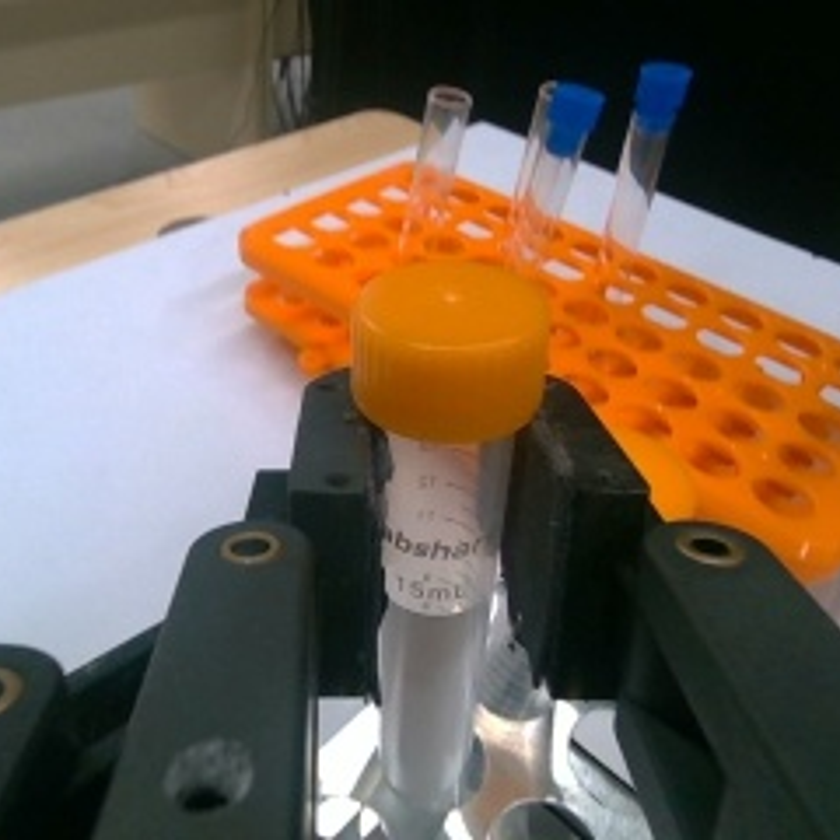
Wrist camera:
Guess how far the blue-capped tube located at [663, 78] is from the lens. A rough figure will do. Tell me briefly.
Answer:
Looks like 25 cm.
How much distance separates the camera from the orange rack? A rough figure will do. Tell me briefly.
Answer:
Approximately 25 cm.
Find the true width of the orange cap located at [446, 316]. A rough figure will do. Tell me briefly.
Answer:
2 cm or so.
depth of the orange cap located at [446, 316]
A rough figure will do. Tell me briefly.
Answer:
About 9 cm.
